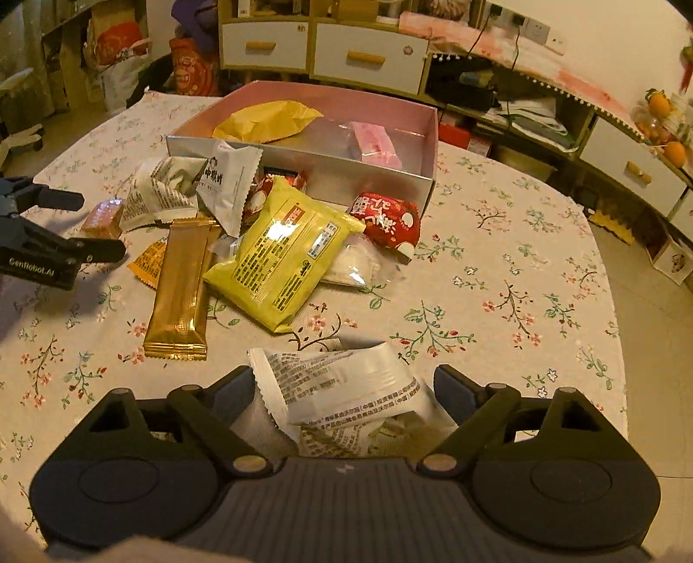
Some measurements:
Distance of point (276, 137) from the lens?
=> 323 millimeters.
which of point (306, 498) and point (558, 119) does the camera see from farther away
=> Point (558, 119).
How far off is point (192, 267) from whoever took this picture?
=> 189 millimeters.
what's the real distance point (192, 267) to point (276, 137)
=> 208 millimeters.
farther from camera: point (329, 171) than point (100, 334)?
=> Yes.
I want to know how far point (492, 351) is from the camera.
=> 198 millimeters.
